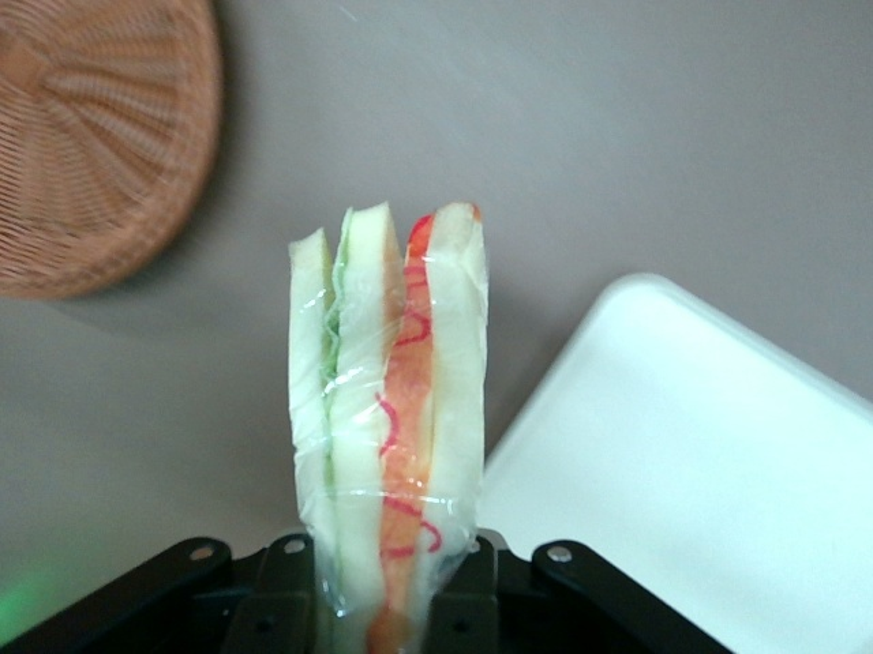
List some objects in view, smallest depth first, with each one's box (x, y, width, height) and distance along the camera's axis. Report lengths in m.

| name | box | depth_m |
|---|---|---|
| brown wicker basket | [0, 0, 221, 298] | 0.350 |
| white plastic tray | [480, 275, 393, 379] | 0.409 |

